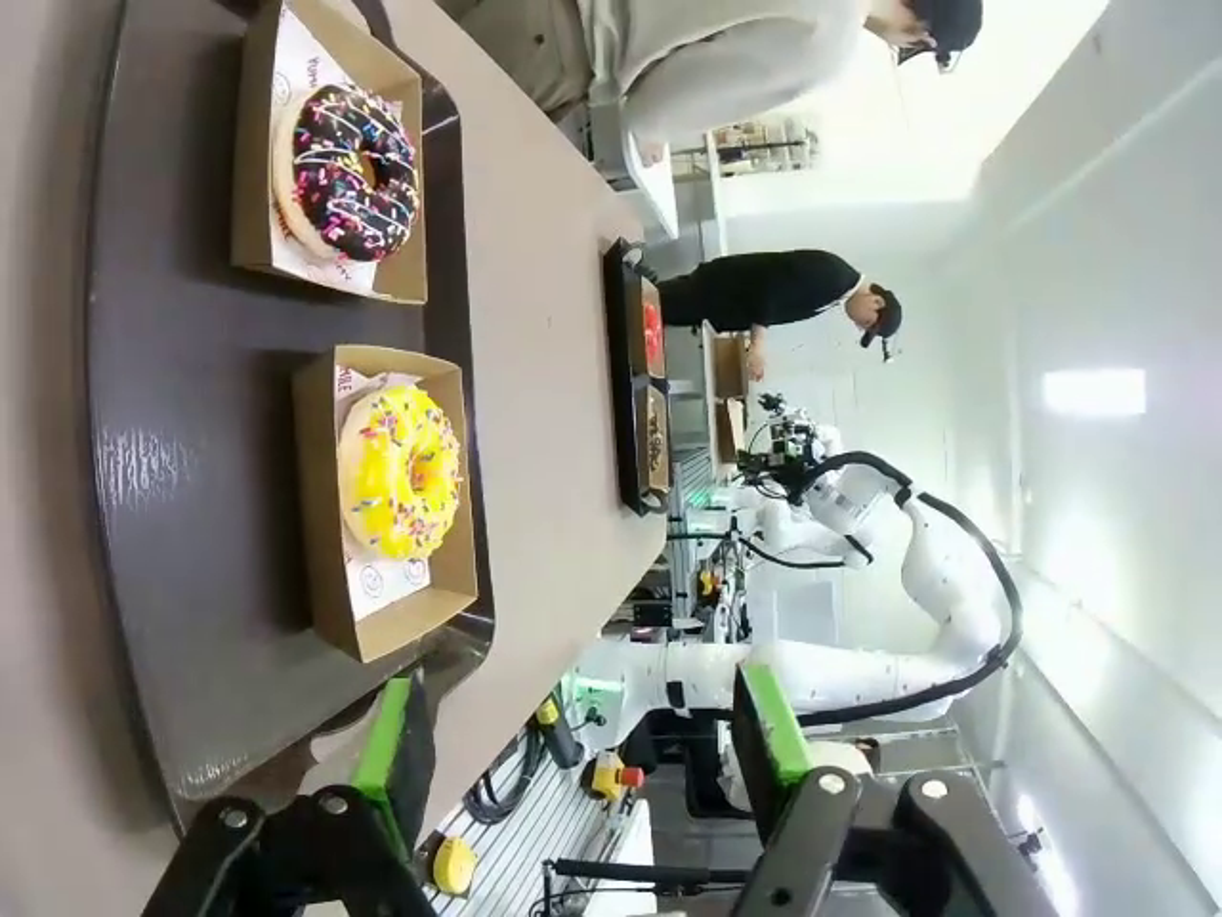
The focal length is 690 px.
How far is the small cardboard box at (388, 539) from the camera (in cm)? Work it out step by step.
Physical span ≈ 15.5 cm
Opposite edges: (376, 348), (395, 649)
Span in pixels = √((395 - 376)² + (649 - 348)²) = 302 px
Depth = focal length × physical span / span in pixels = 690 × 15.5 / 302 = 35.4 cm
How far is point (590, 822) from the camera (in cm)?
120.9
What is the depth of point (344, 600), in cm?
31.1
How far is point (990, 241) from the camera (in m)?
3.965
